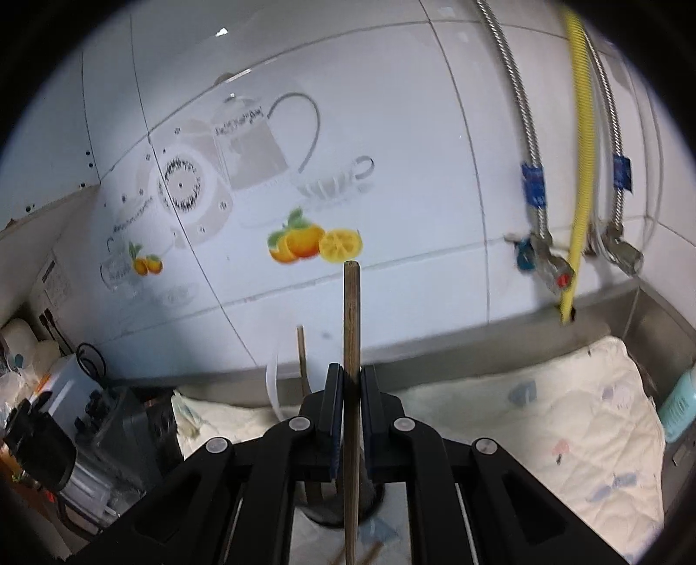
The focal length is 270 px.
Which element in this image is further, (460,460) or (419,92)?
(419,92)

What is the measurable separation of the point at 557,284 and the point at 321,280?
0.820 ft

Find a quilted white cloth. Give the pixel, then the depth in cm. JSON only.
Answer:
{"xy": [543, 413], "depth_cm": 26.6}

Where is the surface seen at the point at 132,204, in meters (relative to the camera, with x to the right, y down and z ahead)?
(-0.286, -0.126, 0.248)

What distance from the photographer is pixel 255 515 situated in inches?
1.59

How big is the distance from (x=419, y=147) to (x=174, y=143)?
26.3 centimetres

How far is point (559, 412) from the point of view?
0.254 meters

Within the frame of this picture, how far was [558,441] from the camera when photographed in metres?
0.224

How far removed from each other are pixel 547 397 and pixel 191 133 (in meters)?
0.549

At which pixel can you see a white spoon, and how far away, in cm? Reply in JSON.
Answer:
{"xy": [272, 382], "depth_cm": 35.1}

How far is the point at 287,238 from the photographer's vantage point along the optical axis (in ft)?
0.892

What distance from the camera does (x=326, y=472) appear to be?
0.063m

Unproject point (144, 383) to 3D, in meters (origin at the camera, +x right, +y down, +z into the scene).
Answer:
(-0.428, 0.173, 0.417)

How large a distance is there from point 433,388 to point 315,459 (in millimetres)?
299

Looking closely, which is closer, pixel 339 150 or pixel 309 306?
pixel 339 150

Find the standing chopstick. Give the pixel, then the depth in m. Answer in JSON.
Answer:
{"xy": [301, 356], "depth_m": 0.351}

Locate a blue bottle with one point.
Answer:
[678,404]

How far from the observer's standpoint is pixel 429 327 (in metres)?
0.321

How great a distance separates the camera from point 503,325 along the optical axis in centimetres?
29.8

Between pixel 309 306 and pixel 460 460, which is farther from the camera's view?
pixel 309 306

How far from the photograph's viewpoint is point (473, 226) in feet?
0.826
